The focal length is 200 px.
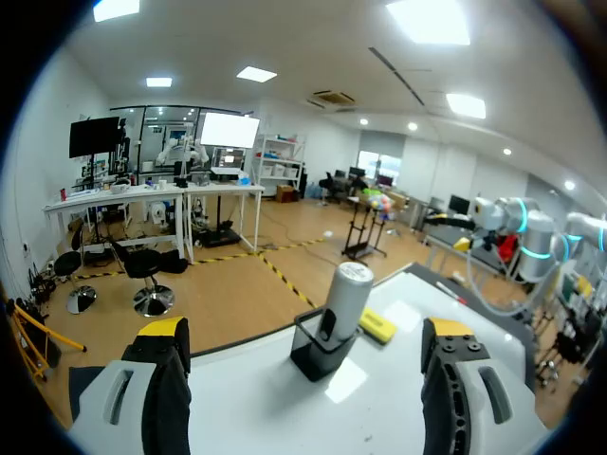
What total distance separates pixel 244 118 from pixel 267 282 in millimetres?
1720

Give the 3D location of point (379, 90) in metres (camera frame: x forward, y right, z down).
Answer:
(2.632, 1.226, -2.475)

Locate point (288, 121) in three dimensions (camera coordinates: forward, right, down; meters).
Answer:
(4.451, -0.487, -2.829)

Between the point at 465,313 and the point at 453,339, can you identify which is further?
the point at 465,313

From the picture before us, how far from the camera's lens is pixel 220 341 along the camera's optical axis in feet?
3.46

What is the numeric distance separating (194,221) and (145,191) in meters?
1.27

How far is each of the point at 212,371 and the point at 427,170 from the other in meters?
5.26

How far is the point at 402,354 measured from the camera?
12.92 inches

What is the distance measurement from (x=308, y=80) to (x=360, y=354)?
12.664 feet

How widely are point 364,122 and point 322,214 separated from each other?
2.76 meters

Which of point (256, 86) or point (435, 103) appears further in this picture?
point (256, 86)

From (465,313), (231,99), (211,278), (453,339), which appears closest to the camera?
(453,339)

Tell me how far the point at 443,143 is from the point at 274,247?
14.814 feet

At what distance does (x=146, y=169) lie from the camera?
6.999ft

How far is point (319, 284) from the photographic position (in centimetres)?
187.8

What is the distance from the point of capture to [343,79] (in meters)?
2.52

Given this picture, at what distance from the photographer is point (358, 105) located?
3685 mm

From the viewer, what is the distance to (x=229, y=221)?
9.268ft

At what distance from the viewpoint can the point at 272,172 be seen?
4501 millimetres

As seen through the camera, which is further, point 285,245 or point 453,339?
point 285,245

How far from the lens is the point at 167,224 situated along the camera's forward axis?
237.4cm

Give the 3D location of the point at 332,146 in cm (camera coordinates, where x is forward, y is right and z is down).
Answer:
(526.3, 68.1, -249.3)

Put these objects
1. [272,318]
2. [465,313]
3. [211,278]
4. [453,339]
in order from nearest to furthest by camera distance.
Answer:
[453,339] < [465,313] < [272,318] < [211,278]
